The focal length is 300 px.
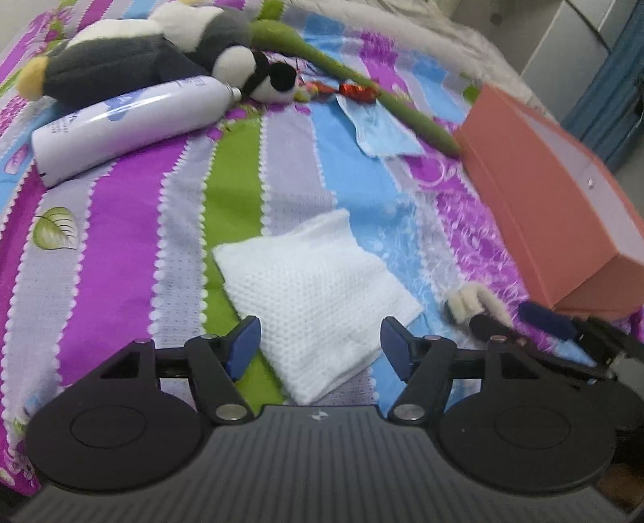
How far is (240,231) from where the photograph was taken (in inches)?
8.58

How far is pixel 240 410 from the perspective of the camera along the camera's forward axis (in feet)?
0.194

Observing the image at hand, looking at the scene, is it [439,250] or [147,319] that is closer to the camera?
[147,319]

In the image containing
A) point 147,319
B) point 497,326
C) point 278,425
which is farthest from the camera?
point 497,326

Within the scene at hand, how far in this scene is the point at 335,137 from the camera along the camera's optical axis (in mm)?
326

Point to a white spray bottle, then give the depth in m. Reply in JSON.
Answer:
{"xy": [129, 120], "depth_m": 0.213}

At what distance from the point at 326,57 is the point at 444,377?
494 mm

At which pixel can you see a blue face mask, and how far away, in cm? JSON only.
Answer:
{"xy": [382, 128], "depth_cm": 36.3}

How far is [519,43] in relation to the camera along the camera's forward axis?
4.317 feet

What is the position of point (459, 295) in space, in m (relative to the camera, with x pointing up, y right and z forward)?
(-0.034, 0.109, 0.220)

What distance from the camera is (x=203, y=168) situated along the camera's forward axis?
0.253m

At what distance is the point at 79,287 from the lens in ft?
0.508

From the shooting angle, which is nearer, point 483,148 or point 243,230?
point 243,230

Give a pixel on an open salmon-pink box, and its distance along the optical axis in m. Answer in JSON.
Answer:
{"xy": [555, 209], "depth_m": 0.225}

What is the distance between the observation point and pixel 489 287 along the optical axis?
252 mm

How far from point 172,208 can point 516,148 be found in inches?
14.02

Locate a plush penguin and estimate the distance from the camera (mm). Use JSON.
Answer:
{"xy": [153, 60], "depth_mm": 252}

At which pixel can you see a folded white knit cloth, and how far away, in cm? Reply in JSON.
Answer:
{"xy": [314, 297], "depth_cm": 19.3}

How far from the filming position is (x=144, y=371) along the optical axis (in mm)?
68

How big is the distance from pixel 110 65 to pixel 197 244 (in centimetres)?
22.4

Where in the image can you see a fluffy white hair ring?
(475, 303)

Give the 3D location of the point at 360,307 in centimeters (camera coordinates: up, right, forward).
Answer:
(-3.7, 2.6, 20.2)

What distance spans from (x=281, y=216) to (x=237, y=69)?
206mm
